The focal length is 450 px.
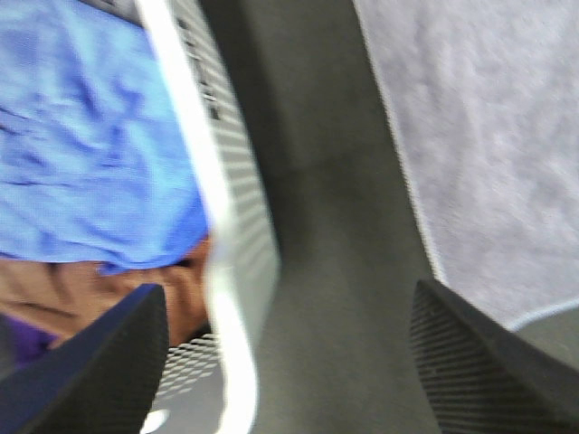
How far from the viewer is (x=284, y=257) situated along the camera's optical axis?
0.361 m

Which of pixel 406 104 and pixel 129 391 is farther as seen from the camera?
pixel 406 104

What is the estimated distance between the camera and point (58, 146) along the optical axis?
29.3cm

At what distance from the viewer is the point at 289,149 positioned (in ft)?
1.157

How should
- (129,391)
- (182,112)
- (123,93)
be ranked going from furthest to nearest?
(123,93) > (182,112) > (129,391)

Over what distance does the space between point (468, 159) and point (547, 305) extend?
12.6cm

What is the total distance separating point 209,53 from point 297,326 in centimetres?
22.1

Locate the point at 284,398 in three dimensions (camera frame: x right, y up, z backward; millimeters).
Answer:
(-3, -167, -373)

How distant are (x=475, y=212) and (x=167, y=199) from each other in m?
0.227

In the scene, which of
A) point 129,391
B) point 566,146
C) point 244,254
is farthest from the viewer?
point 566,146

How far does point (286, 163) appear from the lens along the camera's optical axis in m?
0.354

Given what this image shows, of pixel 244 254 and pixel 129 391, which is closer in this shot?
pixel 129 391

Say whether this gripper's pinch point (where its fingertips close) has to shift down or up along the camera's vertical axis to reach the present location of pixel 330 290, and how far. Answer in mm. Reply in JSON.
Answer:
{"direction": "down", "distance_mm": 44}

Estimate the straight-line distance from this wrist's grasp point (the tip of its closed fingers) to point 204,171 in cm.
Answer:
9.8

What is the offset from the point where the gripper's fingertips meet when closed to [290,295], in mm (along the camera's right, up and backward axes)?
(3, -48, -243)

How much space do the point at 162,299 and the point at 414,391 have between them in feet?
1.008

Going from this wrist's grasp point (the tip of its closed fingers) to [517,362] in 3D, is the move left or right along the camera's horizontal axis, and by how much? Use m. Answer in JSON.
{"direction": "right", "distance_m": 0.040}

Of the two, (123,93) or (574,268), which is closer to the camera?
(123,93)

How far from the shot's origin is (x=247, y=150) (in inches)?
12.53

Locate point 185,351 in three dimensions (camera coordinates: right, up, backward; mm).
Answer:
(-70, -106, -307)

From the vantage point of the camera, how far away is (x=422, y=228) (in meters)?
0.346

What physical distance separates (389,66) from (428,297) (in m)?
0.264

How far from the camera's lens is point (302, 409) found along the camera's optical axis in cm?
37.2

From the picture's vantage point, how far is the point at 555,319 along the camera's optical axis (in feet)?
1.123

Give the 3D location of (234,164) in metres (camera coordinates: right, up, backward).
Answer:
(-0.029, 0.018, -0.248)

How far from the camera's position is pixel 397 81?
33.7 centimetres

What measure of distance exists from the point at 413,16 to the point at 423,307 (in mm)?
279
